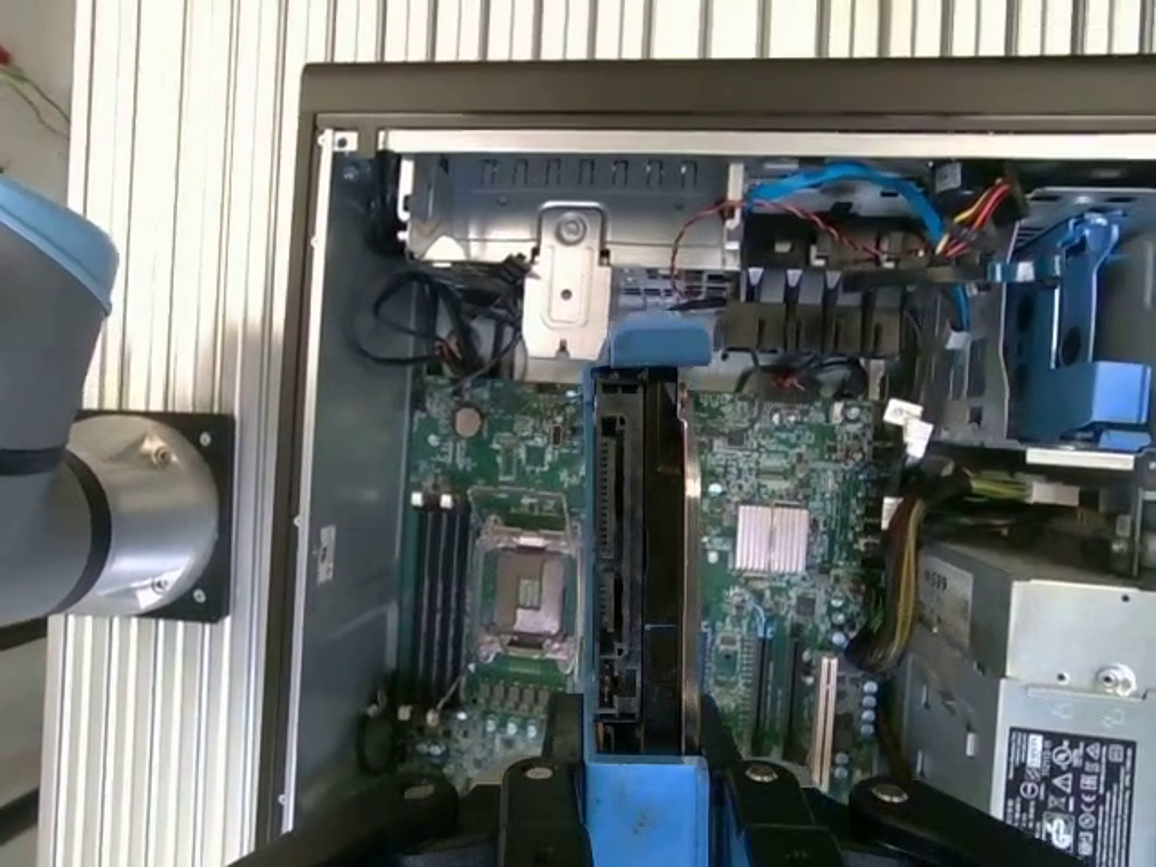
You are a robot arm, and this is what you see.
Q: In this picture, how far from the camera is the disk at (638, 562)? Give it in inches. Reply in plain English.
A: The depth of the disk at (638, 562) is 4.4 inches.
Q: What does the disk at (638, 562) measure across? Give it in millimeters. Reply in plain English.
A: The width of the disk at (638, 562) is 14 millimeters.
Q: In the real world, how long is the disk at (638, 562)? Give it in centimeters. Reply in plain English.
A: Taking its longest dimension, the disk at (638, 562) measures about 6.1 centimeters.
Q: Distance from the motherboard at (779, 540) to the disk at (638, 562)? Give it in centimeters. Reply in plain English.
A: The distance of the disk at (638, 562) from the motherboard at (779, 540) is about 37.4 centimeters.
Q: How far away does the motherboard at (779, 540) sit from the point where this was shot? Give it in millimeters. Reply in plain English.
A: Along the camera's viewing axis, the motherboard at (779, 540) is 462 millimeters out.
